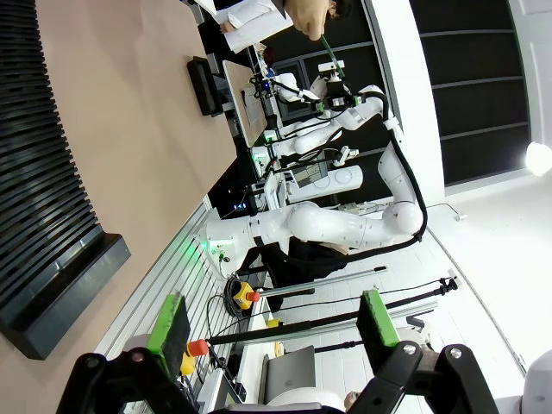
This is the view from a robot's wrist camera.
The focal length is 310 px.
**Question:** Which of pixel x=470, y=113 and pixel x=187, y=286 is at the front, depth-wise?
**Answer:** pixel x=187, y=286

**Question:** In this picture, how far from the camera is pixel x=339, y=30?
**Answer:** approximately 4244 mm

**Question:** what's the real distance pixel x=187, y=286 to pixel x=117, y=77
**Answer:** approximately 584 mm

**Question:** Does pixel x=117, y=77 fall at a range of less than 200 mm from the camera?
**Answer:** nope

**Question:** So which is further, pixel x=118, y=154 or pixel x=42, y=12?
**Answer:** pixel x=118, y=154

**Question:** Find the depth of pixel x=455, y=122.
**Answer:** approximately 4621 mm

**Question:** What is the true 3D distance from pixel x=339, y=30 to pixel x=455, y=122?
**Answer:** approximately 2510 mm

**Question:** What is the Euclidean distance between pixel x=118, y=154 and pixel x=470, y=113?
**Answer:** approximately 5724 mm

